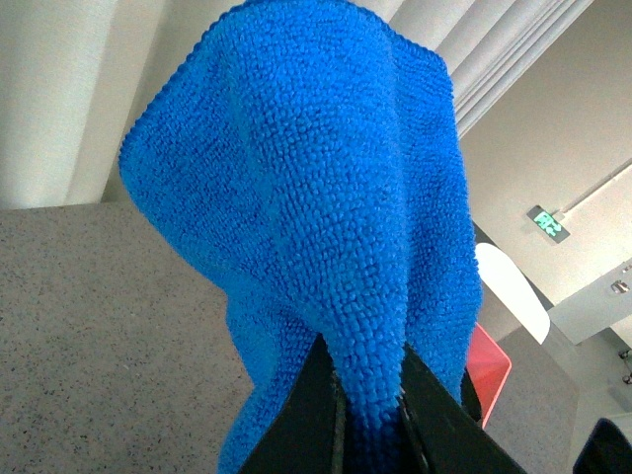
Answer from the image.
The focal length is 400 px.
<question>From the camera's viewpoint, is the point at <104, 133> closer in than the point at <122, 426>? Write 1 for yes and 0 for no.</question>
<answer>0</answer>
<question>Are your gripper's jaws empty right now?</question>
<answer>No, they're holding something.</answer>
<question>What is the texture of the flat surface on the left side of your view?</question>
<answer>It has a fine, speckled grey-brown texture.</answer>
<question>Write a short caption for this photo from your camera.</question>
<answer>Gripper holding up a blue cloth</answer>
<question>Could you estimate how far the point at <440, 116> is from the camera? No need to be exact.</question>
<answer>14 centimeters.</answer>
<question>Give me the range from the camera to the salmon-pink bin at <492, 371>. No need to be exact.</question>
<answer>56 centimeters.</answer>
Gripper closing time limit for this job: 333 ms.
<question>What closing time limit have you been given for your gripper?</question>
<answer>333 ms</answer>
